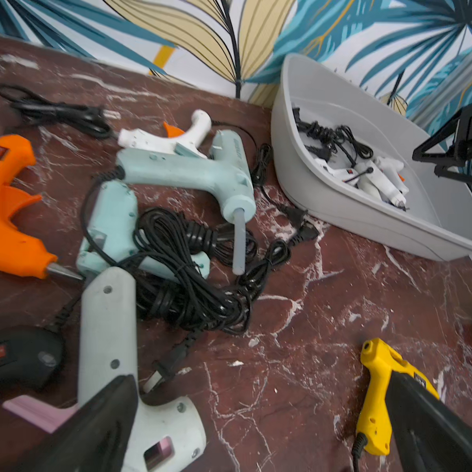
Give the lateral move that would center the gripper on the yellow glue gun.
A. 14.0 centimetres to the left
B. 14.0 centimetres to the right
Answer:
B. 14.0 centimetres to the right
